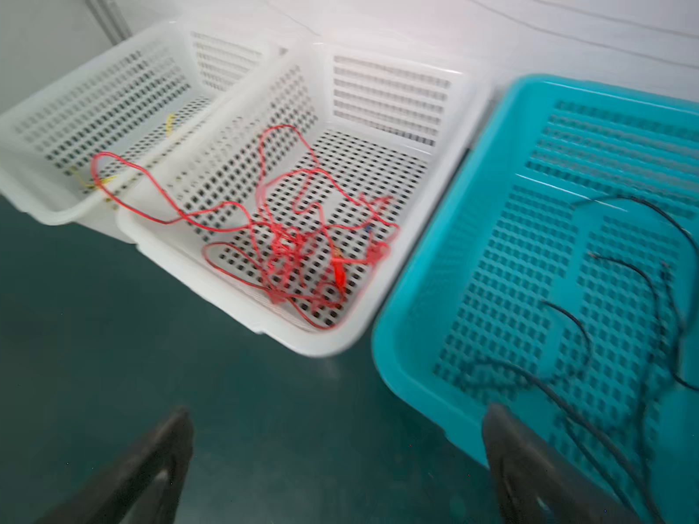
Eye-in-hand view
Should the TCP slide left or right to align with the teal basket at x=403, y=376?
right

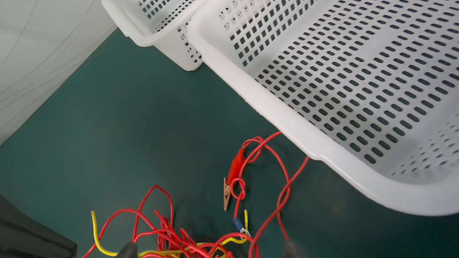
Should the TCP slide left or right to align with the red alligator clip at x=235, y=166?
right

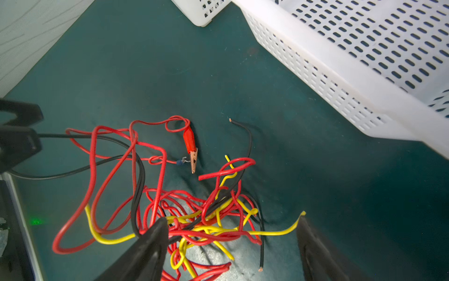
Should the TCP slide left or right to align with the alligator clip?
left

